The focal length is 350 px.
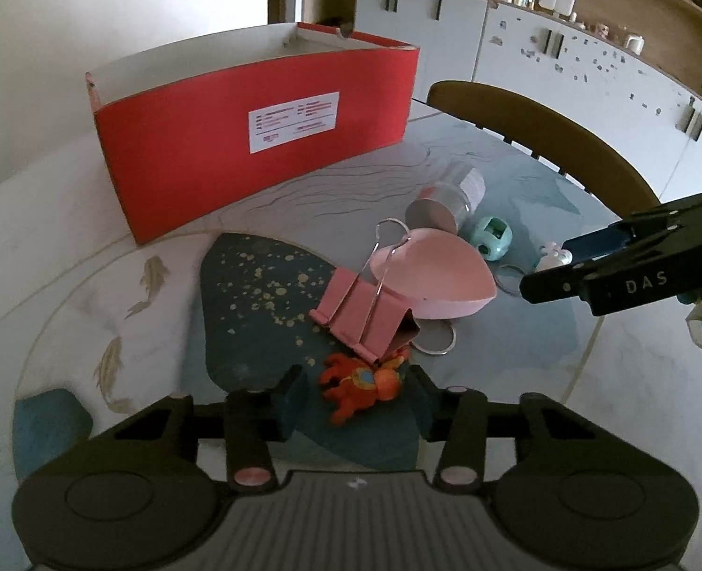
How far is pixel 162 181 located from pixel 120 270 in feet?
0.219

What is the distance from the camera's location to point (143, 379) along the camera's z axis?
0.154m

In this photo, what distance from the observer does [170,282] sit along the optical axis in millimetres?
198

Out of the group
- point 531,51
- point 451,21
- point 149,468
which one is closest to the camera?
point 149,468

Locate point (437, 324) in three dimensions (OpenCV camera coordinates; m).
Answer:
(0.048, 0.022, 0.190)

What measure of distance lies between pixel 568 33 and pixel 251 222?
1.794 meters

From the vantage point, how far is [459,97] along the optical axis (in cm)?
48.5

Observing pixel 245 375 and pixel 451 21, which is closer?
pixel 245 375

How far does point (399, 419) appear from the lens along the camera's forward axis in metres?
0.153

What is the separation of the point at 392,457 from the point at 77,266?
24.5cm

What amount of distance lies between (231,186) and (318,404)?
16.9 cm

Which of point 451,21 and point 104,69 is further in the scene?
point 451,21

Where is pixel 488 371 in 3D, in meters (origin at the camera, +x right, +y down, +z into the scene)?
(0.073, 0.046, 0.173)

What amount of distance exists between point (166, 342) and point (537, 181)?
1.178 feet

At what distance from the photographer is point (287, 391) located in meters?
0.104

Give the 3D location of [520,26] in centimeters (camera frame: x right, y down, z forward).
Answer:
(83.8, -129.8, 124.4)

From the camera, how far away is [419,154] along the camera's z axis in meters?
0.325

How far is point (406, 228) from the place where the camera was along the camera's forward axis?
9.28 inches

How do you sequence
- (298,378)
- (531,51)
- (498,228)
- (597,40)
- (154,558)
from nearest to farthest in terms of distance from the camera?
(154,558)
(298,378)
(498,228)
(597,40)
(531,51)

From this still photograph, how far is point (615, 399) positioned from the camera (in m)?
0.161

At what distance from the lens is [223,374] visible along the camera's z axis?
162mm

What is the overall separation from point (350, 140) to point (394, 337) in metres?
0.199

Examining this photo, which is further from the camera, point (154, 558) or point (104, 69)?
point (104, 69)
